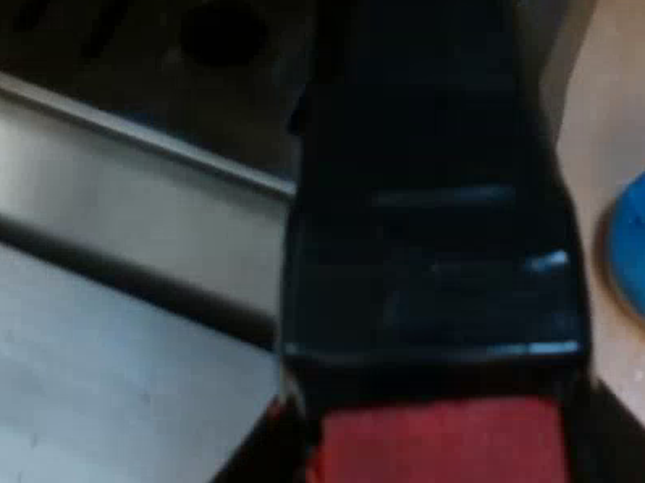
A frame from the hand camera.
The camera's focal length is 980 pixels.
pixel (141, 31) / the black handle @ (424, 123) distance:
14 cm
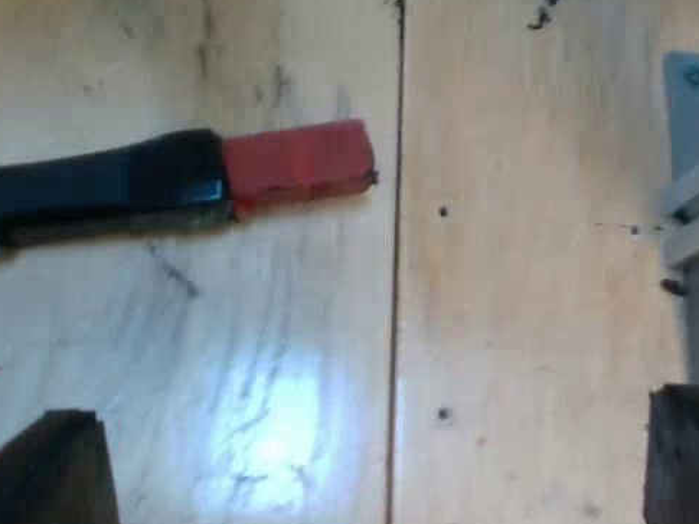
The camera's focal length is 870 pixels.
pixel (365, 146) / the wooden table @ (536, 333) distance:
9 cm
